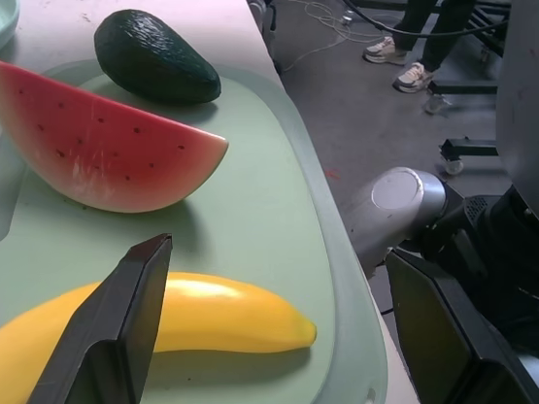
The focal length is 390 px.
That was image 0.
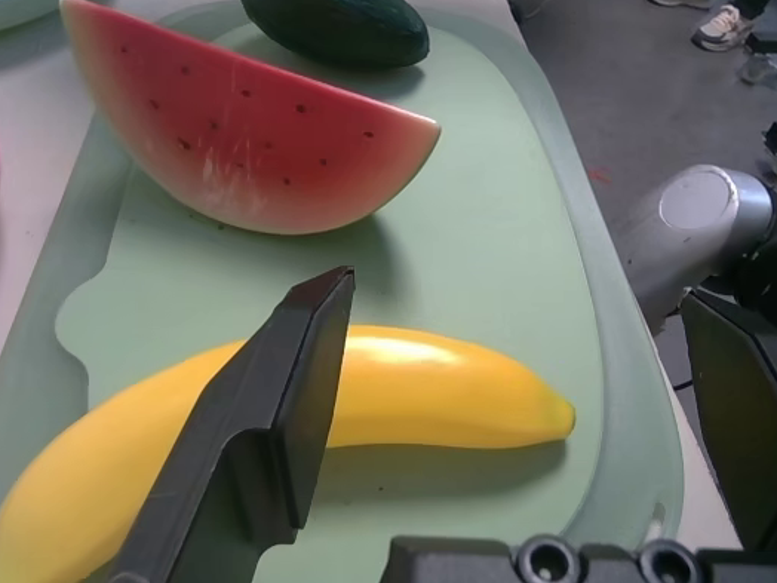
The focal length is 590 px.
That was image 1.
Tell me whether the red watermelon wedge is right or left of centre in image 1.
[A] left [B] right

[A] left

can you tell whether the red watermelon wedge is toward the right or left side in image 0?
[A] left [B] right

[A] left

